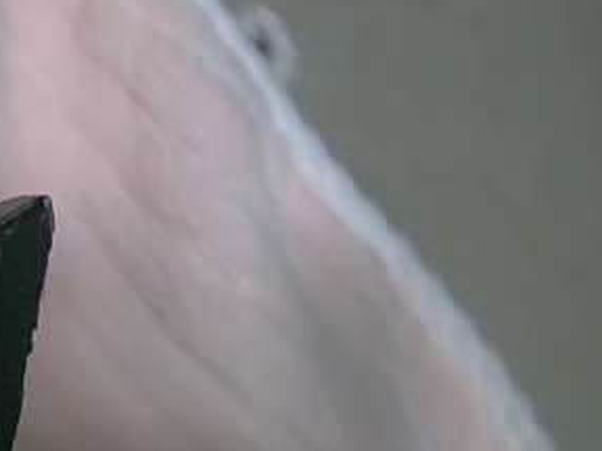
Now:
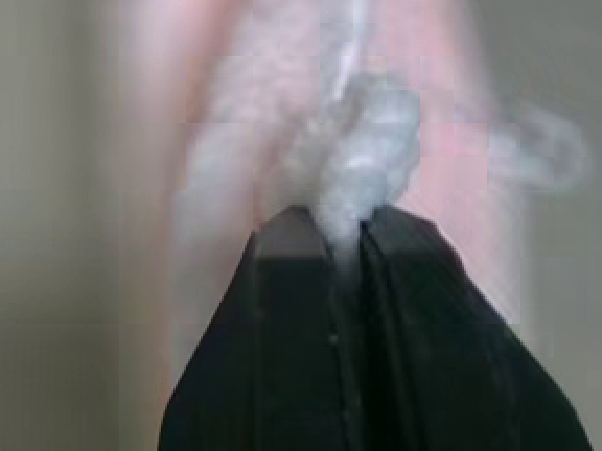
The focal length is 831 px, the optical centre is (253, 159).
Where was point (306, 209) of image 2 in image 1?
moved
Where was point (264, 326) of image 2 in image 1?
on the gripper
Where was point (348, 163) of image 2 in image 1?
moved
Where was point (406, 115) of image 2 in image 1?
moved
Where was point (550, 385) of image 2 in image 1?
on the gripper
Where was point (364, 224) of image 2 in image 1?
on the gripper
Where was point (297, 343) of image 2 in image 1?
on the gripper
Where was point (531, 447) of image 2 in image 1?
on the gripper
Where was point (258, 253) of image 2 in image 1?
on the gripper
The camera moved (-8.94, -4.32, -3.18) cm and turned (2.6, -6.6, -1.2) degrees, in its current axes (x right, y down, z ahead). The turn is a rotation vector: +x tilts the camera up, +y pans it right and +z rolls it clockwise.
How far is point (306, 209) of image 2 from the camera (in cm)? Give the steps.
Match in image 1: it moved, so can't triangulate
Depth by eye ≈ 8.9 cm
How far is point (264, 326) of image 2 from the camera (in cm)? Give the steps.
Match in image 1: it moves with the camera, so can't triangulate
Depth by eye ≈ 7.0 cm
